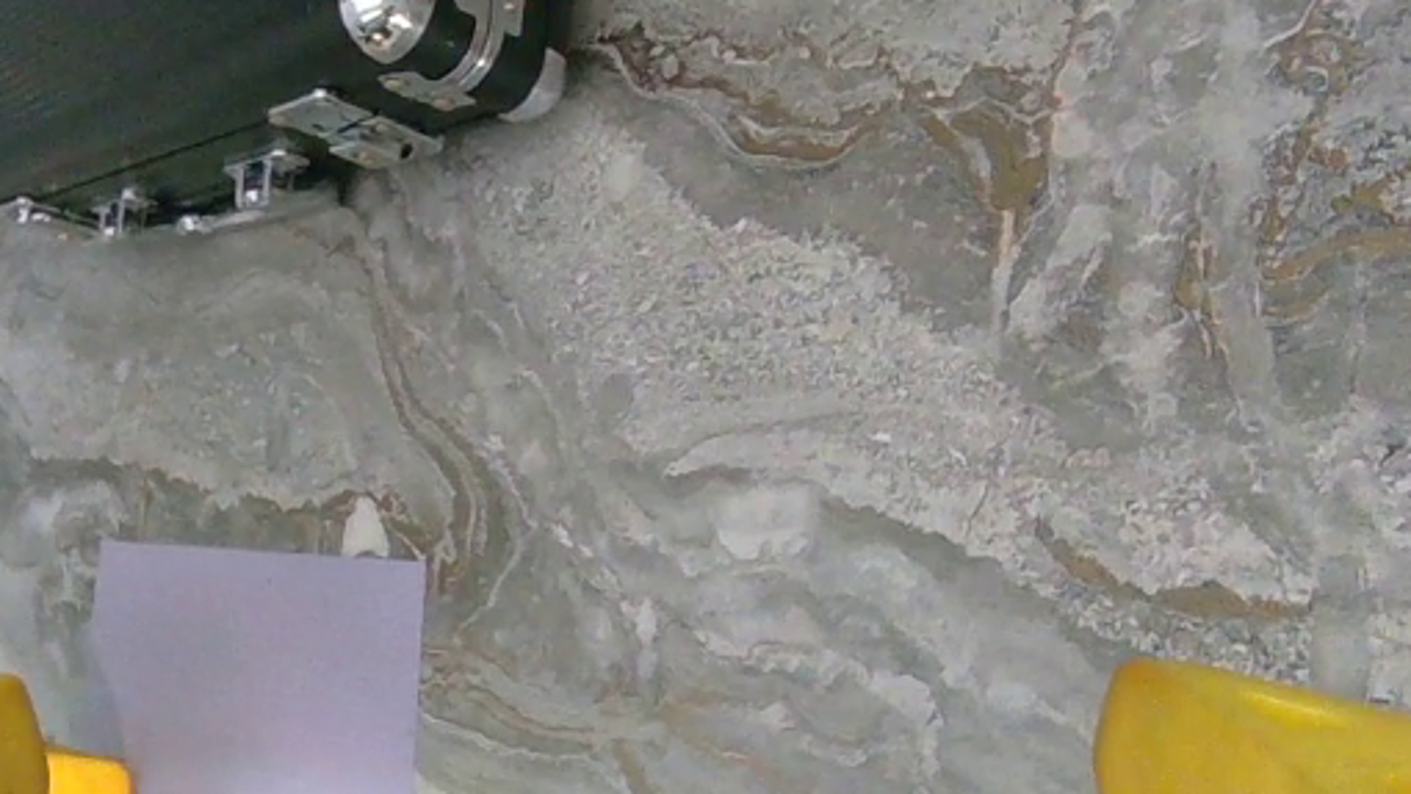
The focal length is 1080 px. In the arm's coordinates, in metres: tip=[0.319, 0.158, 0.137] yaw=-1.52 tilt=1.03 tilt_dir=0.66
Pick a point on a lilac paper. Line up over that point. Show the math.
Lilac paper: at (264, 670)
Where the gripper would land: (1080, 695)
Offset right in the picture ≈ -0.239 m
Offset up in the picture ≈ 0.011 m
Picture right, in the arm's axes = (cos(yaw), sin(yaw)) = (cos(-1.52), sin(-1.52)) = (0.051, -0.999)
Picture up, in the arm's axes = (-sin(yaw), cos(yaw)) = (0.999, 0.051)
Move = offset right · picture right + offset up · picture up = -0.239 · (0.051, -0.999) + 0.011 · (0.999, 0.051) = (-0.001, 0.239) m
Target = tip + move = (0.319, 0.158) + (-0.001, 0.239) = (0.318, 0.397) m
Distance to move = √((-0.001)² + 0.239²) = 0.239 m
Lined up before moving (within 0.02 m)? 0.239 ≥ 0.02, so no
